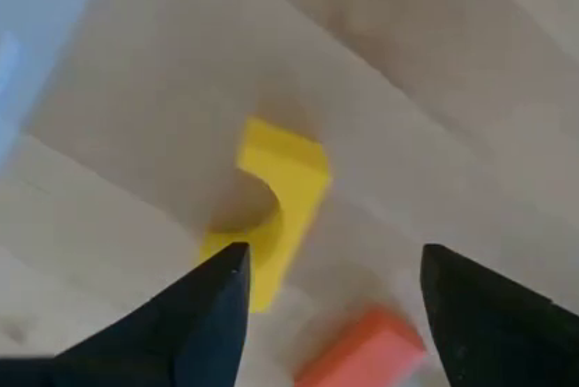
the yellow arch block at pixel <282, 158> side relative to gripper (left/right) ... left
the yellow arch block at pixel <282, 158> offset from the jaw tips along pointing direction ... 4.6 cm
